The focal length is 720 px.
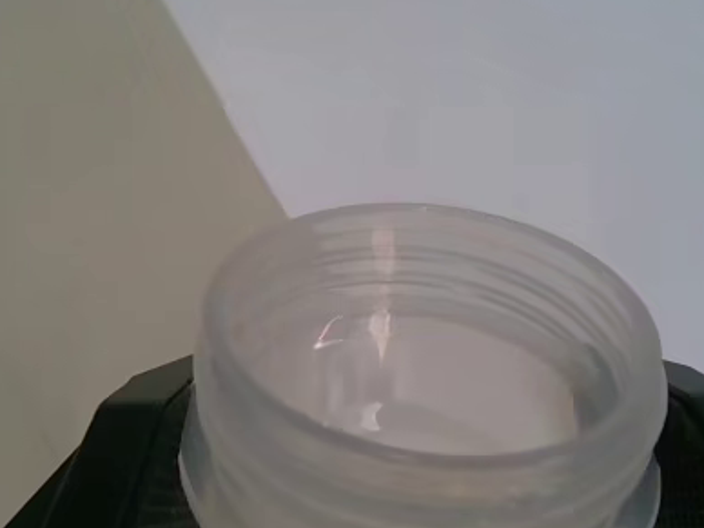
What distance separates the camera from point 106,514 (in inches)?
2.38

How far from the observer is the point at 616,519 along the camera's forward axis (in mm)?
75

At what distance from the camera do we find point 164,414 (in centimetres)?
7.1

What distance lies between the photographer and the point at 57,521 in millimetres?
60

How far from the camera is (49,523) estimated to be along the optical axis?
0.198ft

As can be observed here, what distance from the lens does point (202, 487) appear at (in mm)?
72

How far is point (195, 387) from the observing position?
7.7 centimetres
